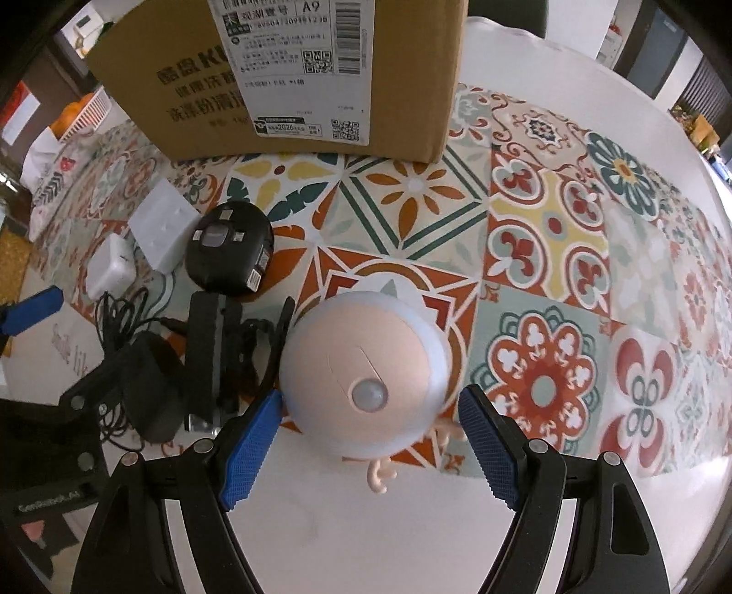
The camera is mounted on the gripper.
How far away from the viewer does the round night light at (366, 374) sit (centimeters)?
9.7
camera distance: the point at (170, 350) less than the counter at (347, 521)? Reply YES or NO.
NO
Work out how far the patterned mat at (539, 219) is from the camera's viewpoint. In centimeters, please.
14.4
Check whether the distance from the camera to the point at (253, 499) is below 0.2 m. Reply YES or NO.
YES
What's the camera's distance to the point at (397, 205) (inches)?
6.0
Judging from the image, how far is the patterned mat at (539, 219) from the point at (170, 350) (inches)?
9.5
